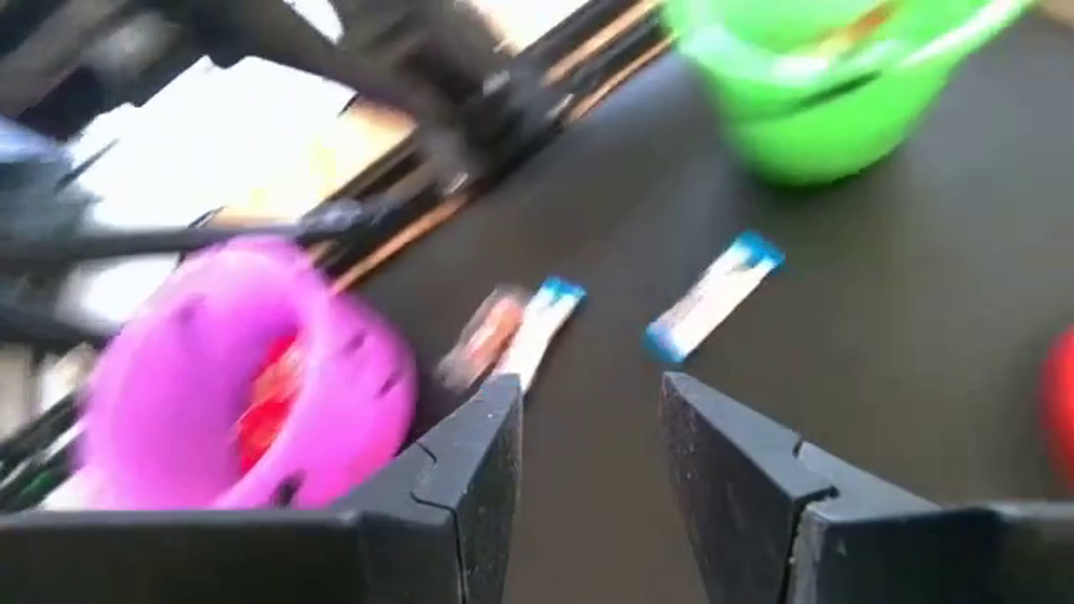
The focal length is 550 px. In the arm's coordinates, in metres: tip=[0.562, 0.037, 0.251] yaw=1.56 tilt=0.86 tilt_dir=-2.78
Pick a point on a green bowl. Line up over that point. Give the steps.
Green bowl: at (818, 114)
Spot straight below the gripper: (732, 498)
Offset right in the image: about 0.075 m
Offset up in the image: about 0.175 m
Image right, in the arm's axes = (cos(yaw), sin(yaw)) = (cos(1.56), sin(1.56)) = (0.011, 1.000)
Image up, in the arm's axes = (-sin(yaw), cos(yaw)) = (-1.000, 0.011)
Move = offset right * image right + offset up * image up = 0.075 * (0.011, 1.000) + 0.175 * (-1.000, 0.011) = (-0.174, 0.077) m
Target = tip + move = (0.562, 0.037) + (-0.174, 0.077) = (0.388, 0.114) m
Distance to move = sqrt((-0.174)^2 + 0.077^2) = 0.190 m
Lined up before moving (within 0.02 m)? 0.190 >= 0.02, so no
